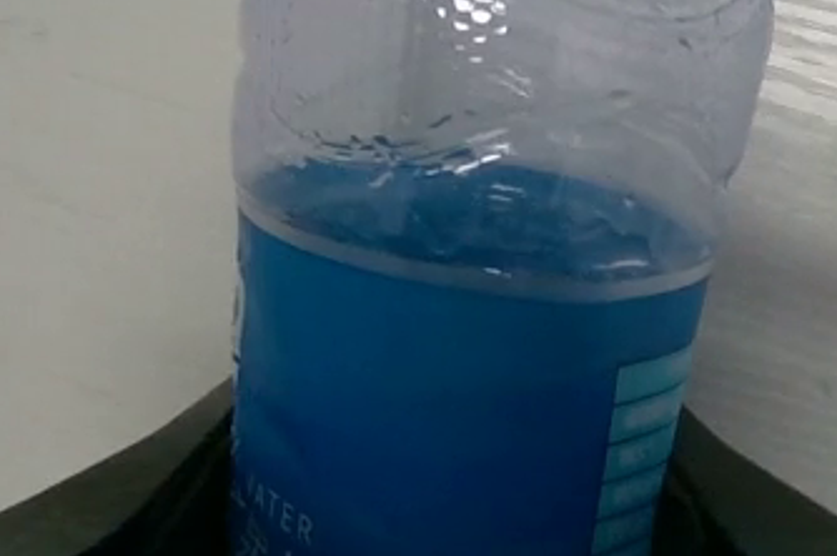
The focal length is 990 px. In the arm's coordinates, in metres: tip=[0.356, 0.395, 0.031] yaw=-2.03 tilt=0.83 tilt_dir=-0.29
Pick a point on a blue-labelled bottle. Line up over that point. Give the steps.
Blue-labelled bottle: pixel (469, 484)
Going straight down, the gripper lands at: (450, 379)
Gap right in the image ≈ 0.015 m
Gap up in the image ≈ 0.002 m
Image right, in the arm's axes = (cos(yaw), sin(yaw)) = (cos(-2.03), sin(-2.03)) = (-0.443, -0.896)
Image up, in the arm's axes = (-sin(yaw), cos(yaw)) = (0.896, -0.443)
Move = gap right × image right + gap up × image up = 0.015 × (-0.443, -0.896) + 0.002 × (0.896, -0.443) = (-0.005, -0.014) m
New position = tip + move = (0.356, 0.395) + (-0.005, -0.014) = (0.351, 0.381) m
Length of the move = √((-0.005)² + (-0.014)²) = 0.015 m
Already lined up (within 0.02 m)? 0.015 < 0.02, so yes
